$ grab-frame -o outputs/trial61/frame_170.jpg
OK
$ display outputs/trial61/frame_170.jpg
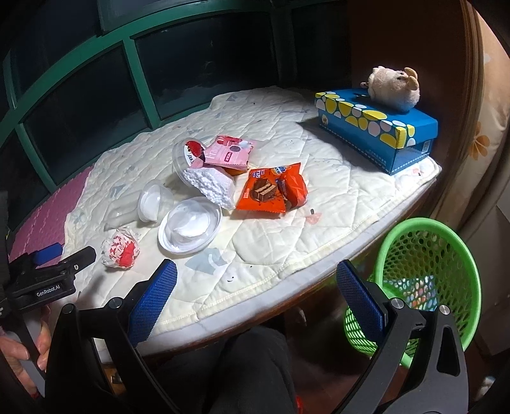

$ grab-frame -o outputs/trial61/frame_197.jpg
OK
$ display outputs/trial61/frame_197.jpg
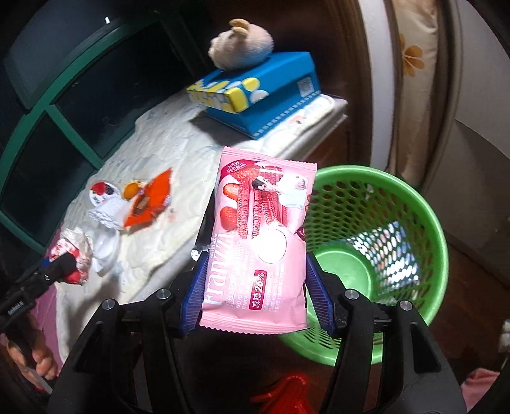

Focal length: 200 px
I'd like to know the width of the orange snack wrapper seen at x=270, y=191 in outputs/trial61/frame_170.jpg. About 9.0 centimetres, judging by the image.
